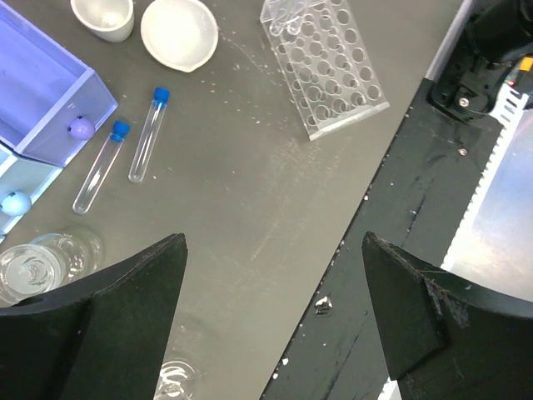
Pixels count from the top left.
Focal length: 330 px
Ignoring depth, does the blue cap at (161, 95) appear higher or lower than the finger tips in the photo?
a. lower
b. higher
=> b. higher
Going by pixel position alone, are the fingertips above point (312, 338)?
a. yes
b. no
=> a. yes
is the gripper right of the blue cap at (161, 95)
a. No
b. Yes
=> b. Yes
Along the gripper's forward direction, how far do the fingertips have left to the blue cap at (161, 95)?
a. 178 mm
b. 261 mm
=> a. 178 mm
